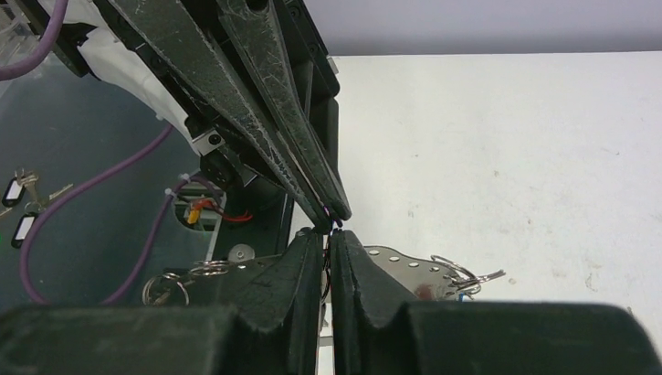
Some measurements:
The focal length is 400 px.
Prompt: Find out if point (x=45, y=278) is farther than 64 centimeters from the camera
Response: no

